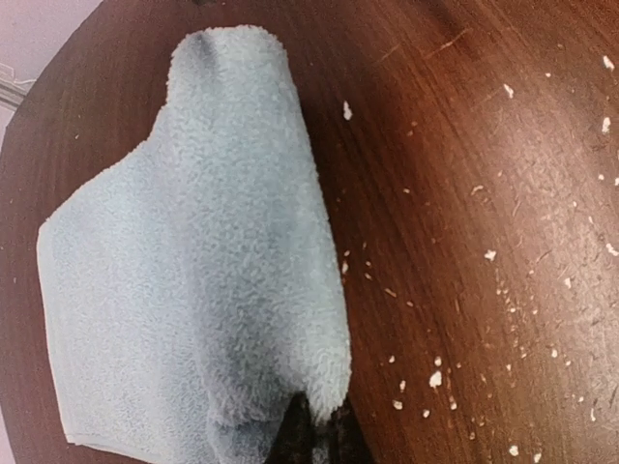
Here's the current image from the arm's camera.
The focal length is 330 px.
Is pixel (77,119) at a shallower depth than pixel (337,183)? Format: JSON

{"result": false}

Is pixel (407,14) at a shallower depth than pixel (555,189)? Format: JSON

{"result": false}

I'd like the distance from the camera to pixel (558,67). I need it in inches. A rough figure will do. Format: JSON

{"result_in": 4}

How far away from the viewer does pixel (490,188) sit, in inches? A rough figure will do. Format: JSON

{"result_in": 4}

